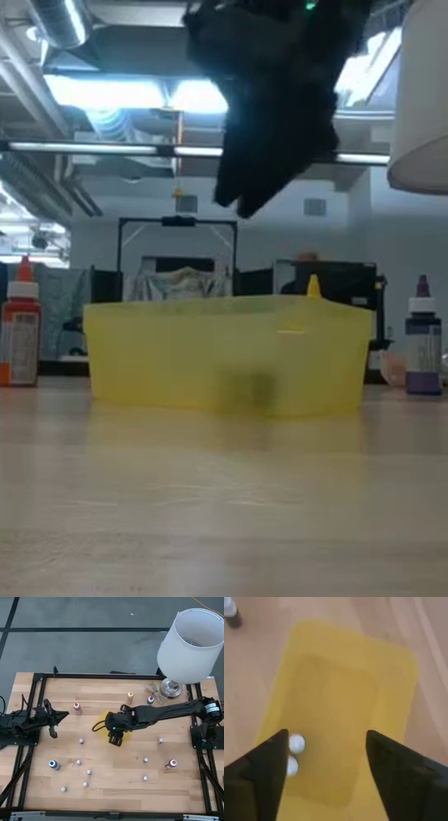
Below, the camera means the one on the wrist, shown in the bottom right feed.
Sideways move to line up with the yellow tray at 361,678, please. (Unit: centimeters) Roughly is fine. Right 5 cm.
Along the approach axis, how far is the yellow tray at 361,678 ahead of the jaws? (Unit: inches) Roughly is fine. About 6 in.
